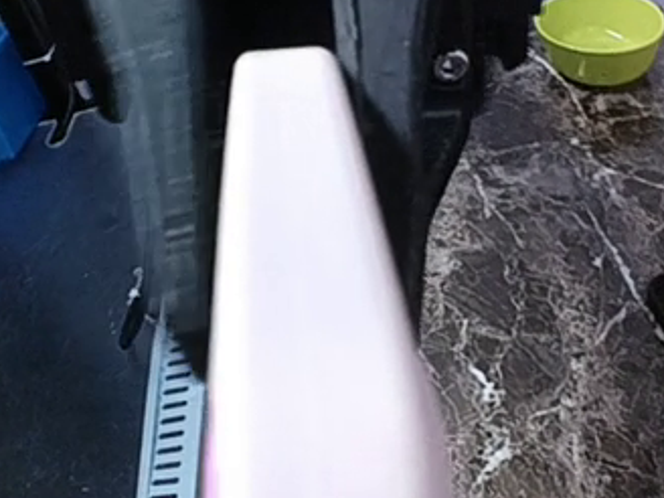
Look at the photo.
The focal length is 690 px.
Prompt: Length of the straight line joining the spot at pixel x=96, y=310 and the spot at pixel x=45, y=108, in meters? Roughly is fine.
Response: I get 0.33 m.

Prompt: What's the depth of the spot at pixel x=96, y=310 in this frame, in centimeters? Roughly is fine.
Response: About 50 cm from the camera.

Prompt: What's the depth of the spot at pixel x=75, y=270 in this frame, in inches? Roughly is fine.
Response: It's roughly 21 in from the lens.

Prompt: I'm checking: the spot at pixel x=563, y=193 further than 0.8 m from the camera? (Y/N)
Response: N

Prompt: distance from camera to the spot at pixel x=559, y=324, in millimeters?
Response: Approximately 406 mm.

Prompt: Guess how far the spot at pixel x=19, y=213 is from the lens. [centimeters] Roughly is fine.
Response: Around 62 cm.

